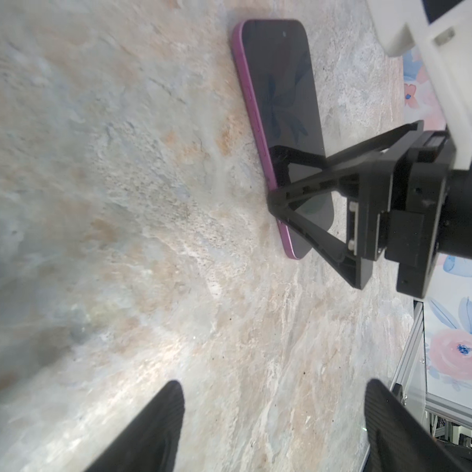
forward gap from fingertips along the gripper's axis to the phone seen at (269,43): 13.3 cm
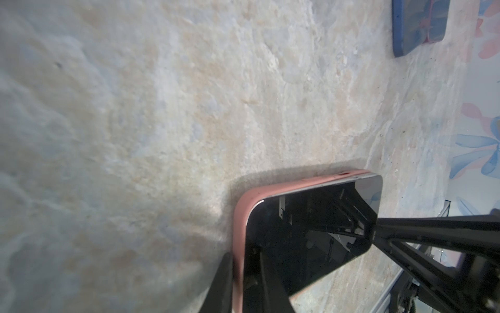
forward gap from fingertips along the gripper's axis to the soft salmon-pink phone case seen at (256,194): 1.2 cm
